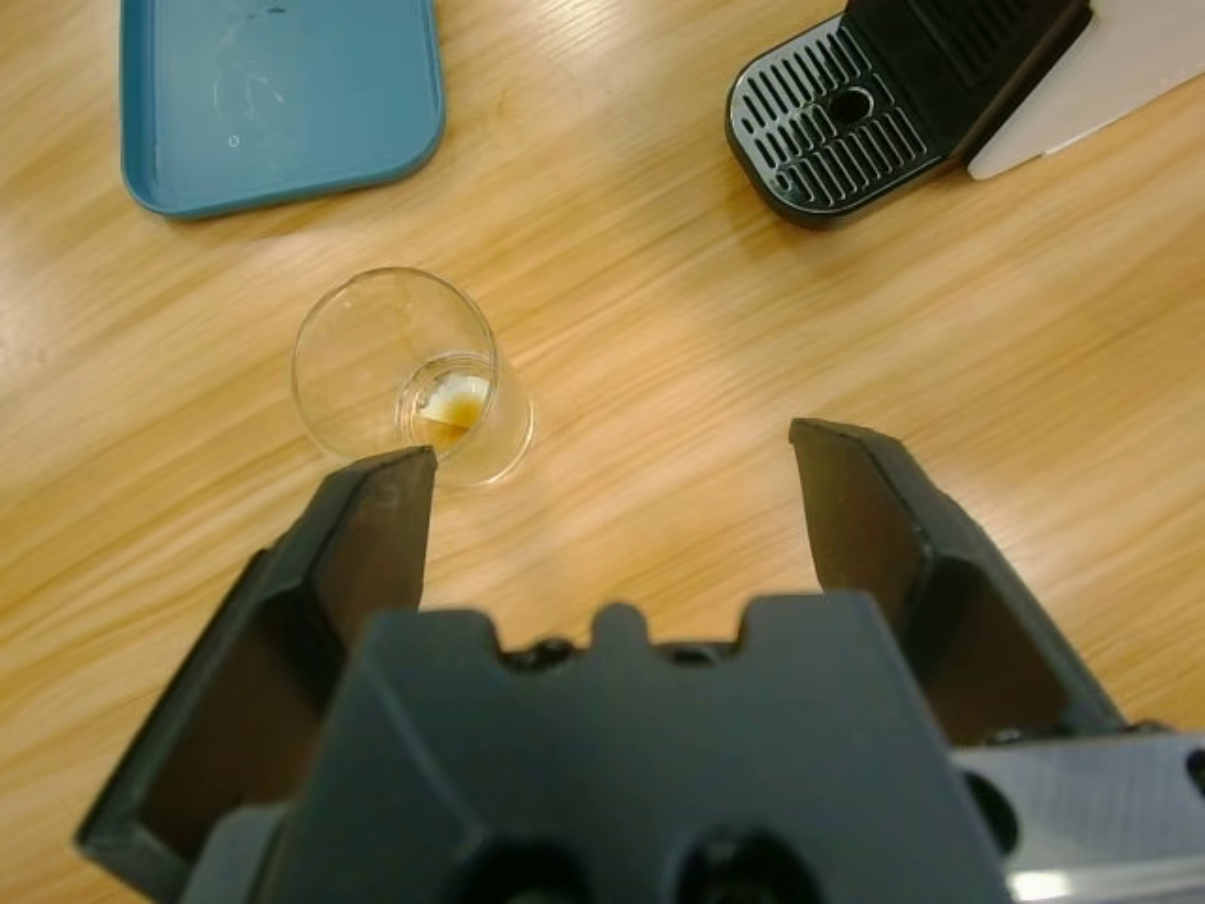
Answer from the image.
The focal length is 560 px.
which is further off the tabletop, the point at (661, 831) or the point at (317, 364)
the point at (661, 831)

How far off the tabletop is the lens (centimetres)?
26.4 cm

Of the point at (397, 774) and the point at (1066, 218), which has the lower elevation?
the point at (1066, 218)

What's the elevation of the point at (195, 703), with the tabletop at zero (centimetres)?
20.3 cm

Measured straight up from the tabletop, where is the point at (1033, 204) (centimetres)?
0.0 cm

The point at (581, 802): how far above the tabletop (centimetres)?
21.9 cm

